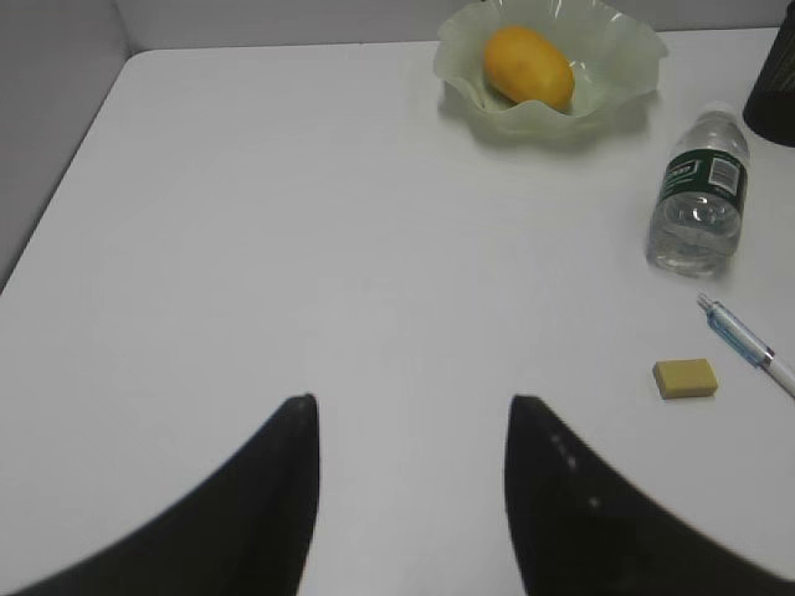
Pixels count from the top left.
| forward gap from the jaw tips along the tool axis to the bottle seen at (693, 229) | 12.0 inches. |
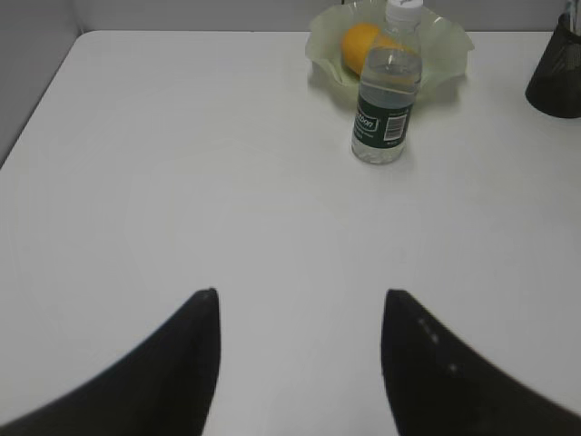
| forward gap from the jaw tips along the tool axis to the bottle | 13.2 inches. |
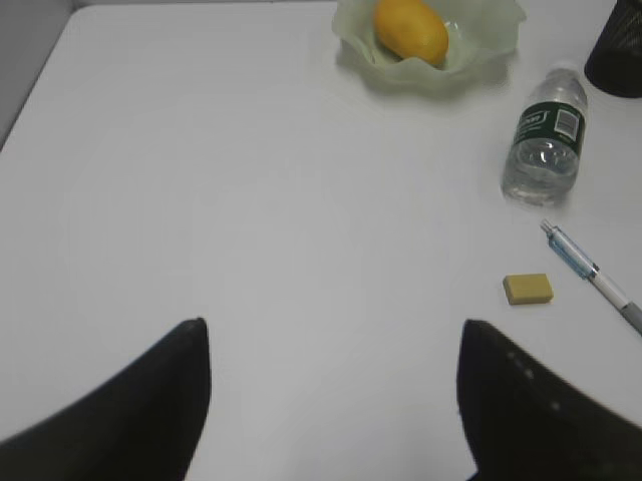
| forward gap from the jaw tips along the tool axis to the bottle | 12.1 inches. |
